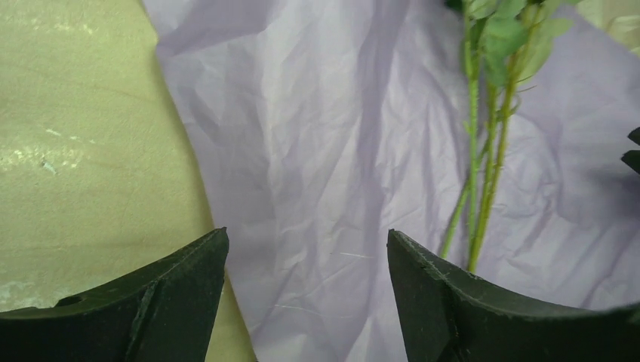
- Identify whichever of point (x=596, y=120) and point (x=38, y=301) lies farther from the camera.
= point (x=596, y=120)
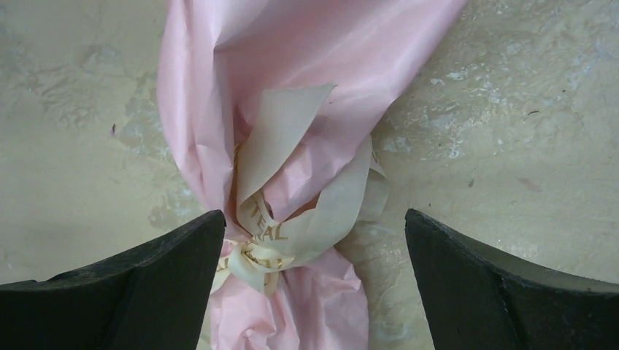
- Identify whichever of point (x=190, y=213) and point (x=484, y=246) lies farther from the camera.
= point (x=190, y=213)
